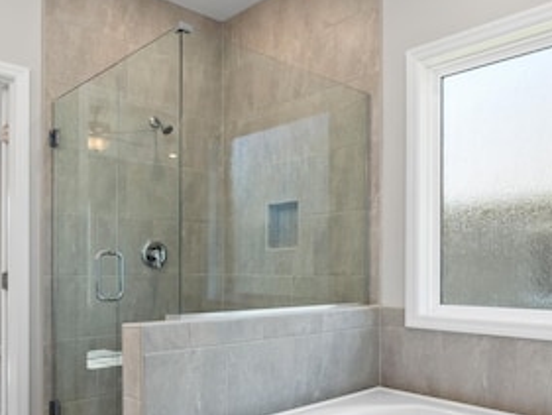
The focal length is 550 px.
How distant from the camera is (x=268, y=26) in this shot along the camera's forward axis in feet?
11.4

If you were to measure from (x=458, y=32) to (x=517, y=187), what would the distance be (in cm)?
71

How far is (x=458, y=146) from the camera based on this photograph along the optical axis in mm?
2537

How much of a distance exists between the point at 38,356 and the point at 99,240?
0.68 metres

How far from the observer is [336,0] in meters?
3.04

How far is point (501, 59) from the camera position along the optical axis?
240 centimetres

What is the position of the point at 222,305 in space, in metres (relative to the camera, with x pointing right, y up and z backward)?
(-0.23, -0.46, -2.50)

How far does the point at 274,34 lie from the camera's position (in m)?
3.43

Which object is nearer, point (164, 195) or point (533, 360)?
point (533, 360)

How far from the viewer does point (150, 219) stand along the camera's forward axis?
263 cm

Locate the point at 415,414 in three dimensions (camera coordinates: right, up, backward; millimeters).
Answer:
(569, -840, -2134)

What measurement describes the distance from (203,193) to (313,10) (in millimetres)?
1210

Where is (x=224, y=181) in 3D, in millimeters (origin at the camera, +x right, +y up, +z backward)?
(-257, 117, -2963)

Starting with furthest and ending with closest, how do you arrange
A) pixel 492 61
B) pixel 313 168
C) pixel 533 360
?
pixel 313 168, pixel 492 61, pixel 533 360

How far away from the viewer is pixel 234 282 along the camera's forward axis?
2.75m

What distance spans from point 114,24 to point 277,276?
172 cm

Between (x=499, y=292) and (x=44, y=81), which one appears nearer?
(x=499, y=292)

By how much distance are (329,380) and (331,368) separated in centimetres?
5

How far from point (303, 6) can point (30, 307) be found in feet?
7.13

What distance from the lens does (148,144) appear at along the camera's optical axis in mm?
2715

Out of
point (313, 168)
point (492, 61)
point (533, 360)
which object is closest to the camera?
point (533, 360)

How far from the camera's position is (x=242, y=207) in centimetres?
295

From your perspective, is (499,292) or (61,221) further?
(61,221)
